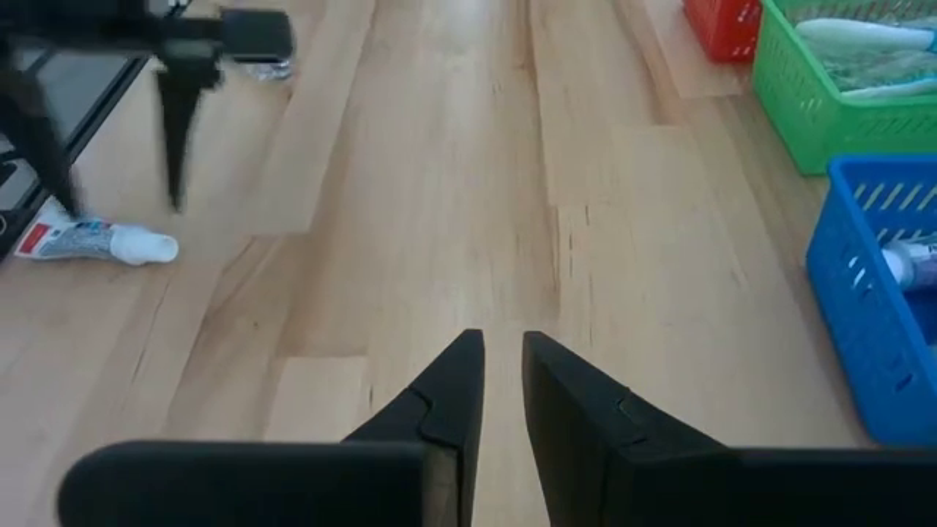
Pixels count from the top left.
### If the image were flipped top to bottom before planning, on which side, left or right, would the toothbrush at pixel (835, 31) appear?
right

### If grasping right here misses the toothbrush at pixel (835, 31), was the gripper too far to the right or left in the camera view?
left

